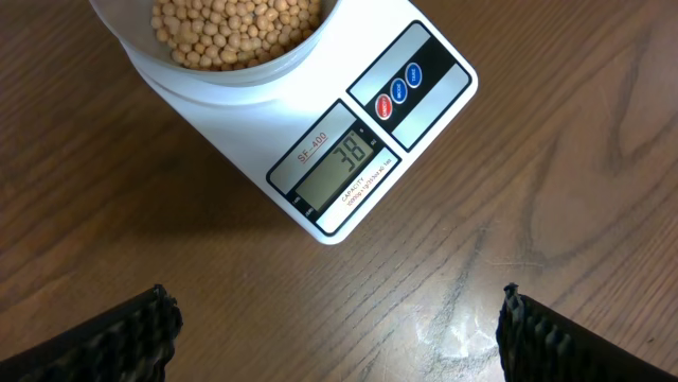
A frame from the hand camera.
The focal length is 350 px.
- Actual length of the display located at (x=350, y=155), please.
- 51 mm
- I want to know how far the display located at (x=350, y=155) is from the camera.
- 214 mm
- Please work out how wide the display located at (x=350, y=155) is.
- 19 mm
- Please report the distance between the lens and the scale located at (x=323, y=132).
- 212 mm
